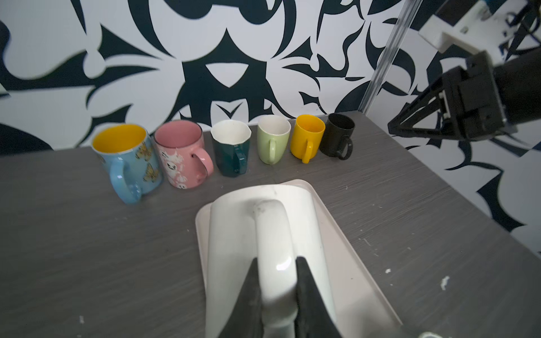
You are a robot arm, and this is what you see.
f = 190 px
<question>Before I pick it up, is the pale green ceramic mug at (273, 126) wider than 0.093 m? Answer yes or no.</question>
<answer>no</answer>
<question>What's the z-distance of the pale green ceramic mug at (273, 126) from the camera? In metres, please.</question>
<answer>0.499 m</answer>
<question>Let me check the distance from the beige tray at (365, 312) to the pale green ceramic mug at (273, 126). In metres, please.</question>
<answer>0.403 m</answer>
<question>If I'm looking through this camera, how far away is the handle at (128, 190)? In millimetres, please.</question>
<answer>321 mm</answer>
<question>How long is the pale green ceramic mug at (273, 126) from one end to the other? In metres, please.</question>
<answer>0.121 m</answer>
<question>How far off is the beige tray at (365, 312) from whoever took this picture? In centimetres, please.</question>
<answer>31.1 cm</answer>
